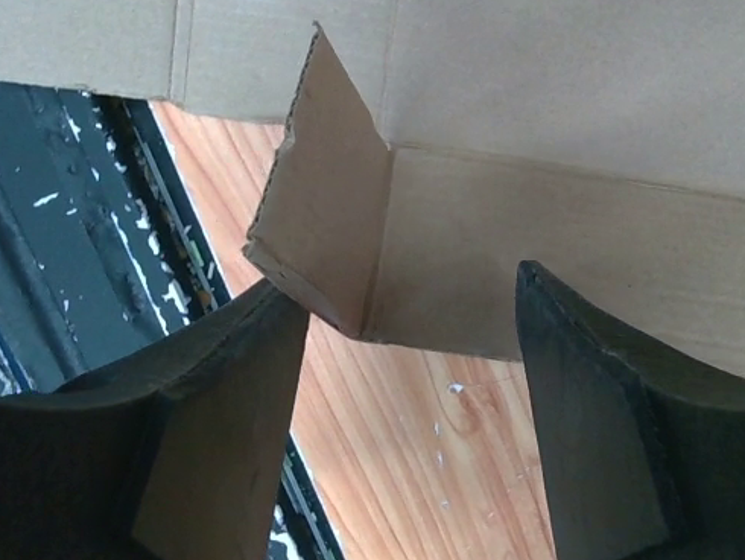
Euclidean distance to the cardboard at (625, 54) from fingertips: 4 inches.
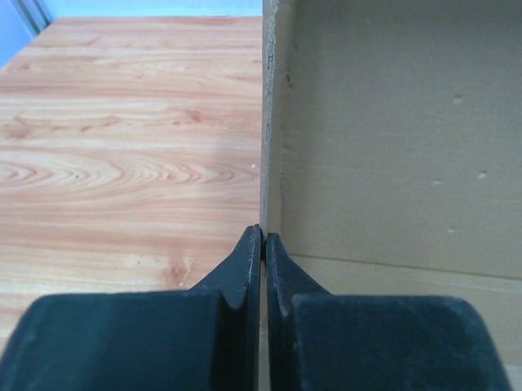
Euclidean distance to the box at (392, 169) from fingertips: 3 inches.
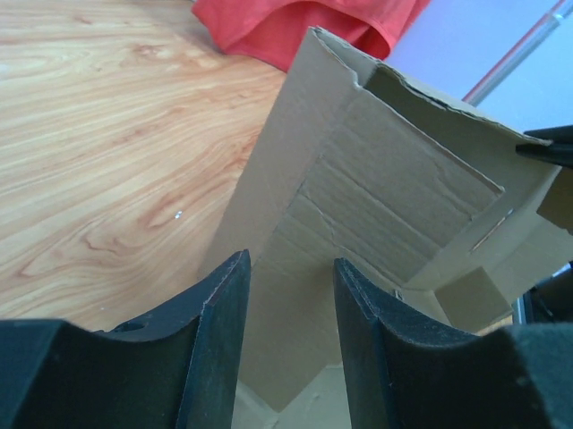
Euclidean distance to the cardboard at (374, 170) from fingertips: 2 inches.
